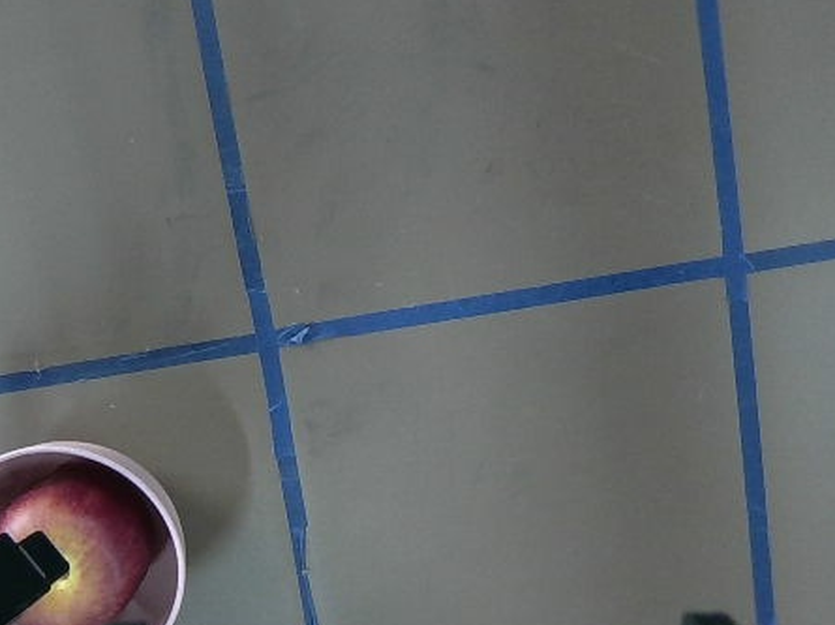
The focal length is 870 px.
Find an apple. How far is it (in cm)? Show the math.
Pixel: (89, 509)
Edge pixels: (19, 497), (125, 603)
Apparent span = √((125 − 19)² + (603 − 497)²) = 150 px
True span ≈ 6.9 cm
Depth = focal length × true span / apparent span = 870 × 6.9 / 150 = 40.0 cm
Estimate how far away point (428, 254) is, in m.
0.43
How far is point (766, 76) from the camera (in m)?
0.41
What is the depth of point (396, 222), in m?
0.43
